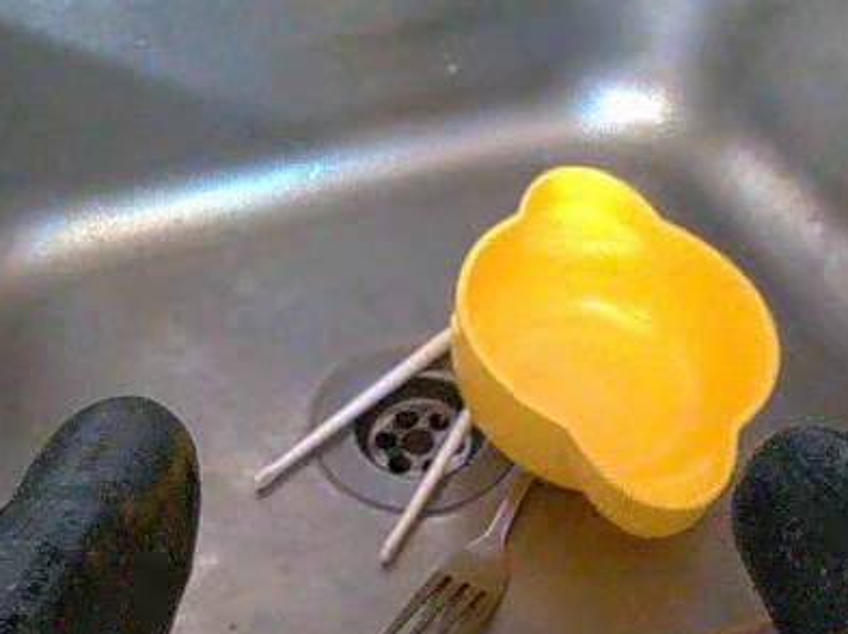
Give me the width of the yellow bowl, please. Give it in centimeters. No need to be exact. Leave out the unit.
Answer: 10
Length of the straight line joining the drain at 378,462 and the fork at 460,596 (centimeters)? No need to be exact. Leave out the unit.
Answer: 6
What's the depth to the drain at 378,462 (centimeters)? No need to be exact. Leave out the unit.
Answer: 32
